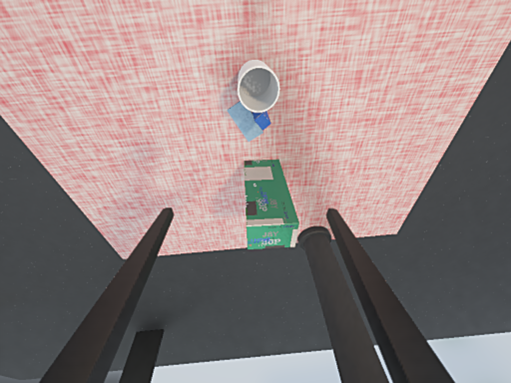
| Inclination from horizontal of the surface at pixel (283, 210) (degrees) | 90 degrees |
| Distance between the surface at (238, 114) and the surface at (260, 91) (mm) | 50 millimeters |
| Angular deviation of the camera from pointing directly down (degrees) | 38 degrees |
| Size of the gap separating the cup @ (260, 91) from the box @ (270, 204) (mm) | 113 millimeters |
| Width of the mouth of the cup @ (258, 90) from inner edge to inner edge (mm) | 47 millimeters |
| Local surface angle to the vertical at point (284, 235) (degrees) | 90 degrees |
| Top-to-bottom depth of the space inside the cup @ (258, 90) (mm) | 76 millimeters |
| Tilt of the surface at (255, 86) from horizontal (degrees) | 0 degrees |
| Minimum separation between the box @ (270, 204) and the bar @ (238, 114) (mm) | 39 millimeters |
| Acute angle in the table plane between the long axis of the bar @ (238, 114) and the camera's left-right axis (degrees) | 58 degrees |
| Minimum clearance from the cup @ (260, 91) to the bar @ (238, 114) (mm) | 8 millimeters |
